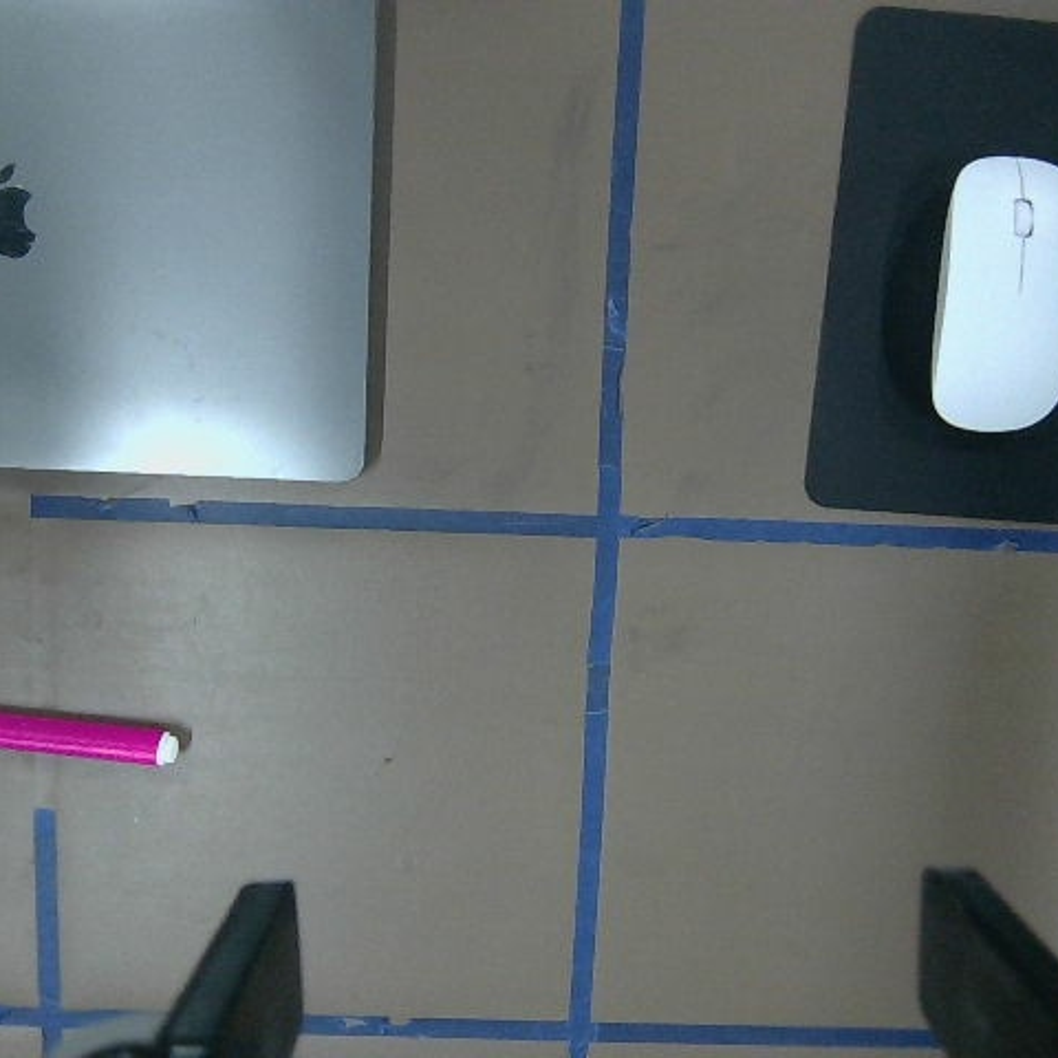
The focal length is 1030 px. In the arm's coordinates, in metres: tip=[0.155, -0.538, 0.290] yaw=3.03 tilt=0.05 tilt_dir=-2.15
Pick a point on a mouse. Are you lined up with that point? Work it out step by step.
Mouse: at (1010, 292)
Going straight down, the gripper lands at: (541, 615)
Error right in the image ≈ 0.190 m
Error up in the image ≈ 0.132 m
Image right, in the arm's axes = (cos(yaw), sin(yaw)) = (cos(3.03), sin(3.03)) = (-0.994, 0.111)
Image up, in the arm's axes = (-sin(yaw), cos(yaw)) = (-0.111, -0.994)
Move = error right × image right + error up × image up = 0.190 × (-0.994, 0.111) + 0.132 × (-0.111, -0.994) = (-0.204, -0.110) m
New position = tip + move = (0.155, -0.538) + (-0.204, -0.110) = (-0.049, -0.648) m
Distance to move = √((-0.204)² + (-0.110)²) = 0.232 m
Lined up (within 0.02 m)? 0.232 ≥ 0.02, so no
